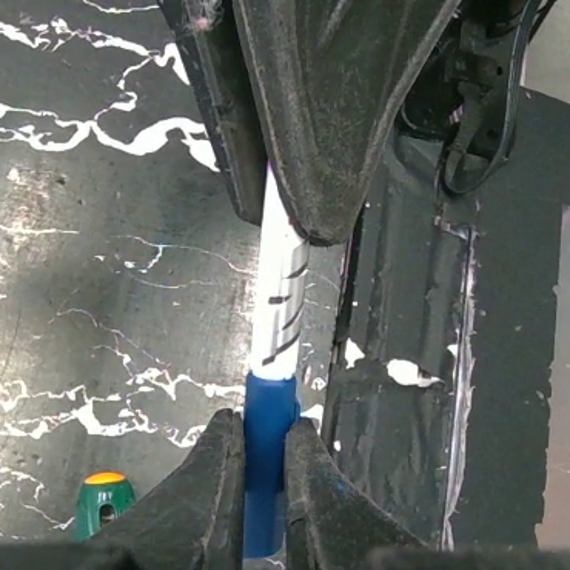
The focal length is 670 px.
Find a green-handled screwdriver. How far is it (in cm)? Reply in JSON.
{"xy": [99, 501], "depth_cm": 26.5}
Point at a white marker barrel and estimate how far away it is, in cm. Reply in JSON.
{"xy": [281, 284], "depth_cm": 13.4}
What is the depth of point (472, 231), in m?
0.361
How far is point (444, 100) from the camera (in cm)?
36.2
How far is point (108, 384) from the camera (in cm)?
30.0
